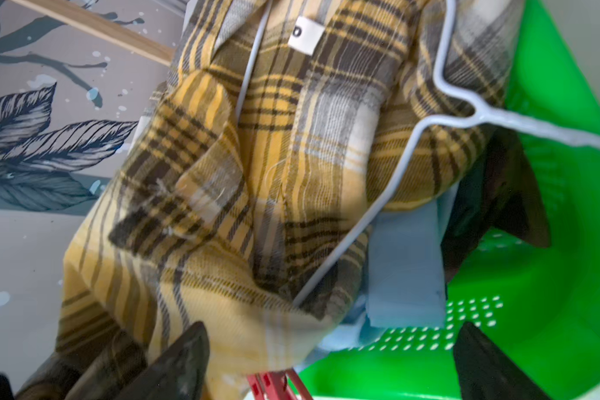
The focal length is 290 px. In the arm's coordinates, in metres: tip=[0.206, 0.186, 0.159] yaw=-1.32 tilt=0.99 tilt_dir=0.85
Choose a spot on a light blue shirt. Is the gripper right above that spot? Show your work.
Light blue shirt: at (402, 263)
Where the gripper would land: (411, 316)
Error right in the image ≈ -0.003 m
Error up in the image ≈ 0.022 m
Image right, in the arm's axes = (cos(yaw), sin(yaw)) = (cos(-1.32), sin(-1.32)) = (0.248, -0.969)
Image up, in the arm's axes = (-sin(yaw), cos(yaw)) = (0.969, 0.248)
Move = error right × image right + error up × image up = -0.003 × (0.248, -0.969) + 0.022 × (0.969, 0.248) = (0.021, 0.008) m
Target = tip + move = (0.206, 0.186) + (0.021, 0.008) = (0.227, 0.194) m
Distance to move = √(0.021² + 0.008²) = 0.022 m
Lined up (within 0.02 m)? 0.022 ≥ 0.02, so no
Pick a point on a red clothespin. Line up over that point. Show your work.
Red clothespin: at (285, 399)
Where the gripper would land: (411, 316)
Error right in the image ≈ -0.054 m
Error up in the image ≈ -0.036 m
Image right, in the arm's axes = (cos(yaw), sin(yaw)) = (cos(-1.32), sin(-1.32)) = (0.248, -0.969)
Image up, in the arm's axes = (-sin(yaw), cos(yaw)) = (0.969, 0.248)
Move = error right × image right + error up × image up = -0.054 × (0.248, -0.969) + (-0.036) × (0.969, 0.248) = (-0.048, 0.043) m
Target = tip + move = (0.206, 0.186) + (-0.048, 0.043) = (0.158, 0.229) m
Distance to move = √((-0.048)² + 0.043²) = 0.064 m
Lined up already (within 0.02 m)? 0.064 ≥ 0.02, so no
